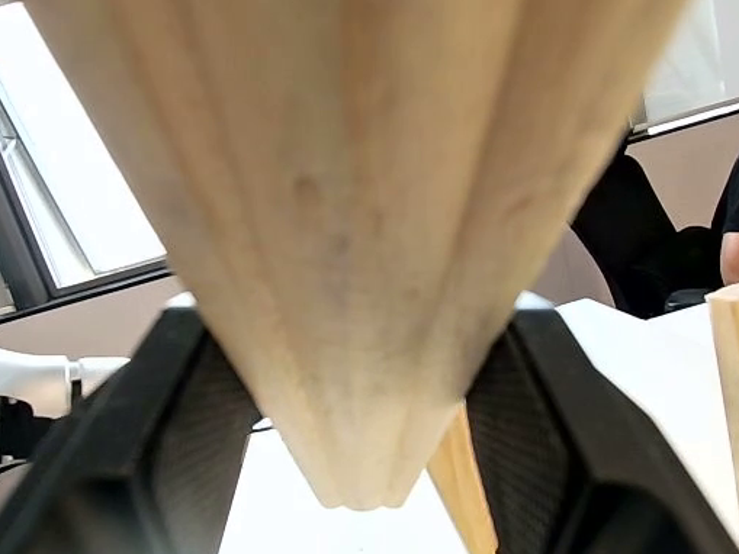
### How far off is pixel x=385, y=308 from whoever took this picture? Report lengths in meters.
0.061 m.

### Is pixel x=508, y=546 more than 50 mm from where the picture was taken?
Yes.

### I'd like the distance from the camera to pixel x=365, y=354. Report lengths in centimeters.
6.7 cm.

